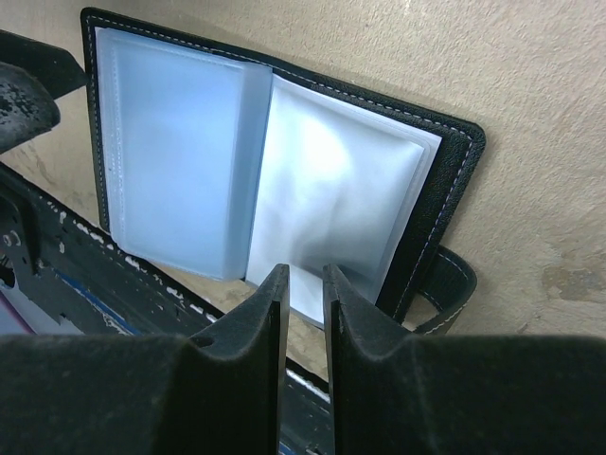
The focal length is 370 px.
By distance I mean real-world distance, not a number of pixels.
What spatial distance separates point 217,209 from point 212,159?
0.021m

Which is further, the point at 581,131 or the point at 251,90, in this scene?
the point at 251,90

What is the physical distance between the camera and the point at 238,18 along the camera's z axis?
136mm

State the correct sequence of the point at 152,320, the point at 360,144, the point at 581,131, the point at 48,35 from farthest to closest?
the point at 152,320 → the point at 48,35 → the point at 360,144 → the point at 581,131

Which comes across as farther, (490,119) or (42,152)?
(42,152)

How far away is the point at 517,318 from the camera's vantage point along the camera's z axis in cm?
12.3

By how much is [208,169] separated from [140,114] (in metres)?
0.034

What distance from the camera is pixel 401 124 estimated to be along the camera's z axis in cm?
11.2

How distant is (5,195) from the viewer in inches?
11.08

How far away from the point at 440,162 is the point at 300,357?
123mm

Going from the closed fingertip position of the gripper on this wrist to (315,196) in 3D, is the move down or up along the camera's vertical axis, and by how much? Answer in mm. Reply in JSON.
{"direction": "up", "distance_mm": 29}

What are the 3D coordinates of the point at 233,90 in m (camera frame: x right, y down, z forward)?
(-0.027, -0.050, 0.131)

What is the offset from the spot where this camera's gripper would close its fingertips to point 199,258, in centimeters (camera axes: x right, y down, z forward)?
(-4.9, -0.4, 1.9)

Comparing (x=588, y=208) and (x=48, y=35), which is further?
(x=48, y=35)

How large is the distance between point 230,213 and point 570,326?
0.126 metres

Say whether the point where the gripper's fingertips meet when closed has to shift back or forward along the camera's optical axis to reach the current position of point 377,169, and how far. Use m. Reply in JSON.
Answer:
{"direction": "back", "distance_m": 0.029}

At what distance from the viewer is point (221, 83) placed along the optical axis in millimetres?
131

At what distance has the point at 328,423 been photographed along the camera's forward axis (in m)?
0.192

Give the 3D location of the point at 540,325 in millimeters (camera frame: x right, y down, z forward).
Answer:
(76, 30, 120)

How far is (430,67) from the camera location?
0.109m

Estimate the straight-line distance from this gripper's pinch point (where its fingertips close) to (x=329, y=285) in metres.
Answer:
0.030

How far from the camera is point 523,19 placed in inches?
3.70

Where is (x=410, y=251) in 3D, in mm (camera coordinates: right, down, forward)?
(34, 6, 126)

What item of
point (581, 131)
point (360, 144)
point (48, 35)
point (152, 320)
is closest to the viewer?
point (581, 131)

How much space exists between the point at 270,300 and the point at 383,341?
0.125 feet

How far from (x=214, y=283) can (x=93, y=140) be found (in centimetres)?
9.1

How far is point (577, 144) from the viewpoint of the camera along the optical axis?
0.098 metres
